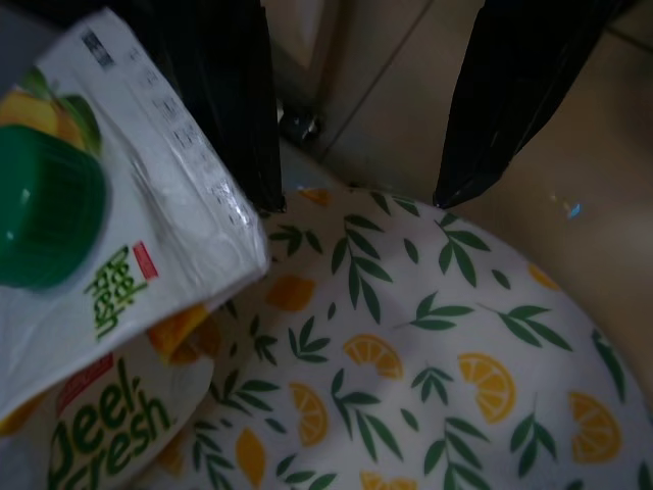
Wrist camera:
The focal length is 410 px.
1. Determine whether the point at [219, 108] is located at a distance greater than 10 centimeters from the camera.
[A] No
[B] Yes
[A]
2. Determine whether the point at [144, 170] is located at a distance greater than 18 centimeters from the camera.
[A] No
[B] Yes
[A]
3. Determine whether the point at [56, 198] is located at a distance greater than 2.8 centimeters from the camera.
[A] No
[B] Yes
[B]
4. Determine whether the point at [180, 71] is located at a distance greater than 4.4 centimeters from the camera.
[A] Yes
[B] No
[A]
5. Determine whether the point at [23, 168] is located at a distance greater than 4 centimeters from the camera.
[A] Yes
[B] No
[A]
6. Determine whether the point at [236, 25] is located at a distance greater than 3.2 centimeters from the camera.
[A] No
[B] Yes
[B]
